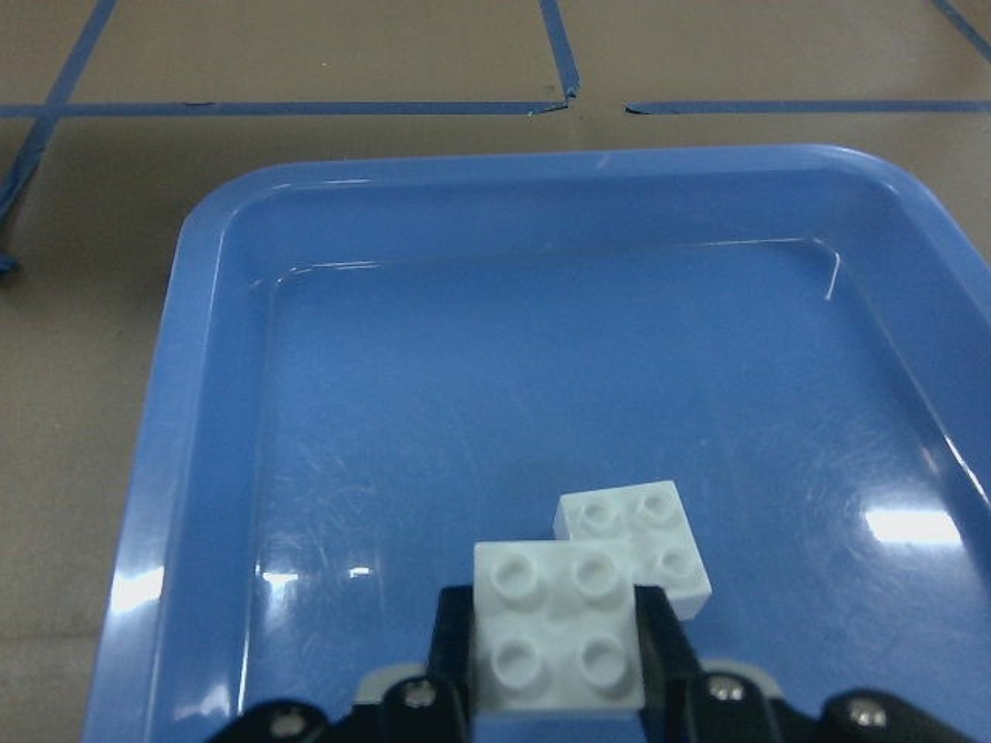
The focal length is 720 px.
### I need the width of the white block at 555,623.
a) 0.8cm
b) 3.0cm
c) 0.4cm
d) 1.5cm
b

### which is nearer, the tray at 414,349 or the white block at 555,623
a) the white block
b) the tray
a

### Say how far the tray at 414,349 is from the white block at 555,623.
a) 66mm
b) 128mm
b

